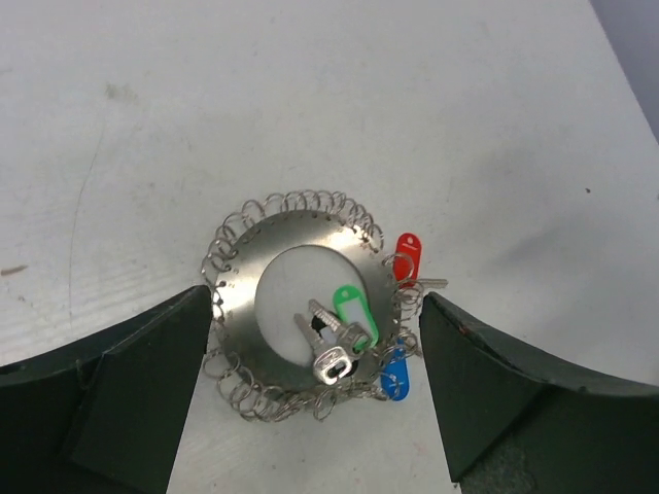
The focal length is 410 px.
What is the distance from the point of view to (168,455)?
0.112m

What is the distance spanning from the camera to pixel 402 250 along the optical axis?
332 mm

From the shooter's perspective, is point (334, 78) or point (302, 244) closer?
point (302, 244)

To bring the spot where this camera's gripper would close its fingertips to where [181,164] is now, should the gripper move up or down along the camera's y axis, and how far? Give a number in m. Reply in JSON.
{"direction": "up", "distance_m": 0.077}

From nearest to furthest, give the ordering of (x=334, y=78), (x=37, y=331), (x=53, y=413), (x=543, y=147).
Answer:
(x=53, y=413)
(x=37, y=331)
(x=334, y=78)
(x=543, y=147)

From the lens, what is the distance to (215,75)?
0.988ft

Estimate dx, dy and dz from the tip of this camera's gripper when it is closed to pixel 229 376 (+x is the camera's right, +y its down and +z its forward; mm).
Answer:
(-58, 62, 108)

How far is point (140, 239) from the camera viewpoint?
0.256 meters

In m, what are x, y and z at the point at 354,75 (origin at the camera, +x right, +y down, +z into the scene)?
(0.024, -0.155, 0.354)

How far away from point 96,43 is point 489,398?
0.317m

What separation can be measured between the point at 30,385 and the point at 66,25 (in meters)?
0.296

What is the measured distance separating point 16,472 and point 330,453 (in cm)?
24.2

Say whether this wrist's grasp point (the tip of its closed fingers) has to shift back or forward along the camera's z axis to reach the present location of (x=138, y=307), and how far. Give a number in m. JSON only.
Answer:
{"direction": "forward", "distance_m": 0.098}

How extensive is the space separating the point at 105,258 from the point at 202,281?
5.9 centimetres

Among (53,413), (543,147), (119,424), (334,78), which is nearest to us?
(53,413)

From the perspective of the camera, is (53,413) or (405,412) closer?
(53,413)

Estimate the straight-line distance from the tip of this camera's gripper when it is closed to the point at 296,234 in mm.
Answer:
152

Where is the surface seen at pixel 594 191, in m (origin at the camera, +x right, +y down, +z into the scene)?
(0.307, -0.069, 0.460)

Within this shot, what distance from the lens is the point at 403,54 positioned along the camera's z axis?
1.261ft

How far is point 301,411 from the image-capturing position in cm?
27.3

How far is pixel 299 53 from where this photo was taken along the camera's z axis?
0.336 m

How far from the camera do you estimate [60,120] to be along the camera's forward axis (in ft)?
0.827

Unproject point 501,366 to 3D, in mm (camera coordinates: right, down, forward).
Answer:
(35, 23, 80)

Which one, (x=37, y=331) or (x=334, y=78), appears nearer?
(x=37, y=331)

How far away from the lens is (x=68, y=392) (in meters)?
0.069

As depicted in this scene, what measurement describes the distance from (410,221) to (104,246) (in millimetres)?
230

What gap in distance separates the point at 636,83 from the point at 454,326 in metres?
0.681
